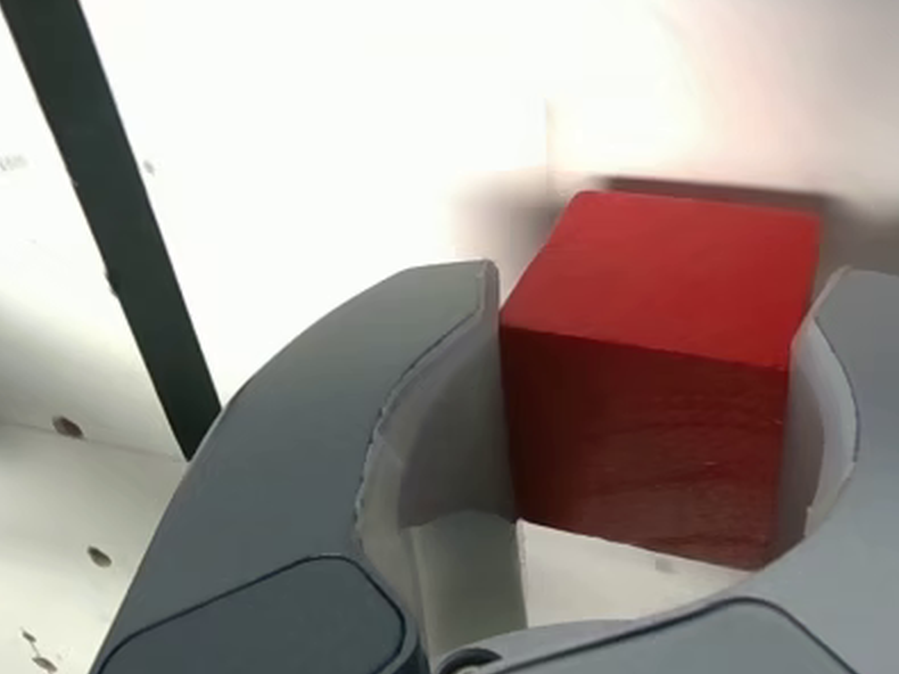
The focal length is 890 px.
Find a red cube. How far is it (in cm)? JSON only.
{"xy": [649, 329], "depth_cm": 11.2}
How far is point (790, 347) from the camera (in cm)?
10.5
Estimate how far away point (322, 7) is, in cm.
15.4
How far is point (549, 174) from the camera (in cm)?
16.1
